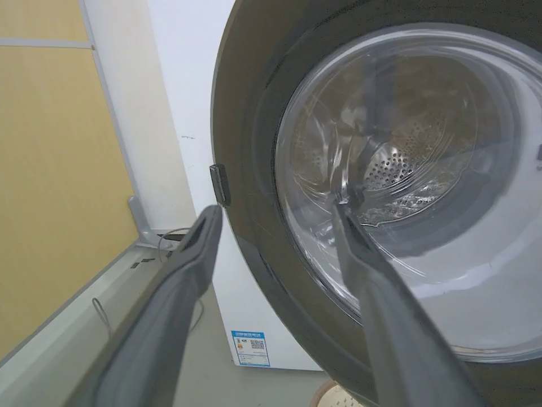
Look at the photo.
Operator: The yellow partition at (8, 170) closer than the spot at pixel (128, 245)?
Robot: yes
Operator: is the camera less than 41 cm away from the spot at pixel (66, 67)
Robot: no
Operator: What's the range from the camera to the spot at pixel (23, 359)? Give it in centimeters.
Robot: around 71.0 cm
